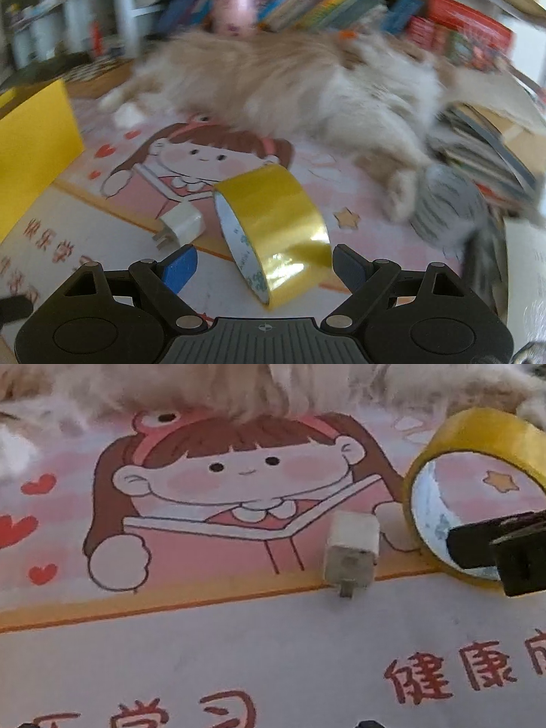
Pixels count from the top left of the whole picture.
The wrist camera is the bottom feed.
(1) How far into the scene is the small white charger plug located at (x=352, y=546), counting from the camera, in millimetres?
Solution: Approx. 258 millimetres.
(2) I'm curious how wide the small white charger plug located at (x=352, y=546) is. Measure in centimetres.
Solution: Approx. 2.6 centimetres.
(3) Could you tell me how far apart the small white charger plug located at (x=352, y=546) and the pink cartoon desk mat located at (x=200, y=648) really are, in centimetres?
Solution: Approx. 8.5 centimetres.
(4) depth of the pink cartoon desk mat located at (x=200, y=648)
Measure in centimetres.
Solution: Approx. 25.5 centimetres.
